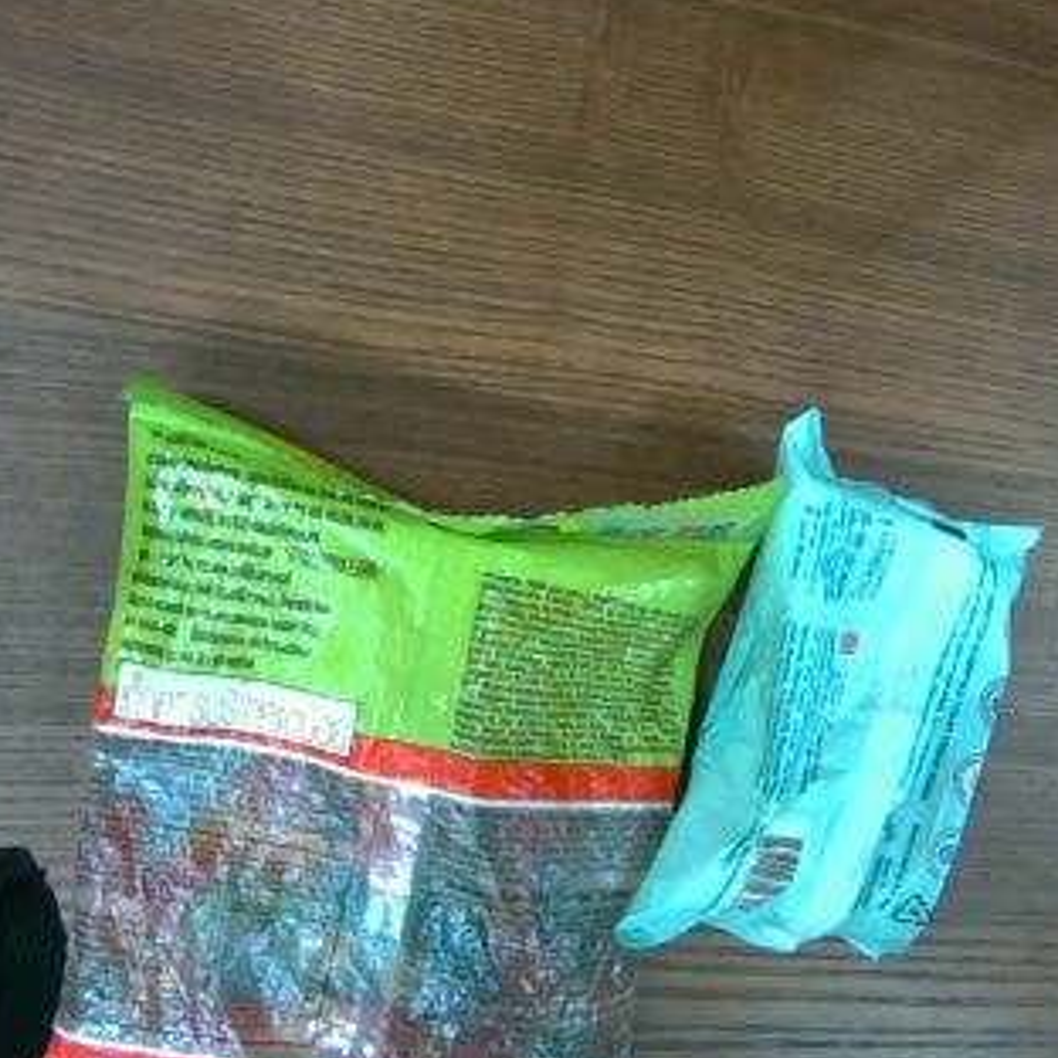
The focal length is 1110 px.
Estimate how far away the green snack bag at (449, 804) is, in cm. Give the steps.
Actual size ≈ 12.2 cm
Edges: (96, 755), (660, 834)
Apparent size = sqrt((660 - 96)^2 + (834 - 755)^2) = 570 px
Depth = focal length * actual size / apparent size = 1110 * 12.2 / 570 = 23.8 cm
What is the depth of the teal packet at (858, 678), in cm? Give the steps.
Actual size ≈ 11.1 cm
Edges: (768, 949), (917, 502)
Apparent size = sqrt((917 - 768)^2 + (949 - 502)^2) = 471 px
Depth = focal length * actual size / apparent size = 1110 * 11.1 / 471 = 26.2 cm
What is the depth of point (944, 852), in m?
0.259
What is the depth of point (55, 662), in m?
0.238
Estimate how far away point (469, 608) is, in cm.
23.1
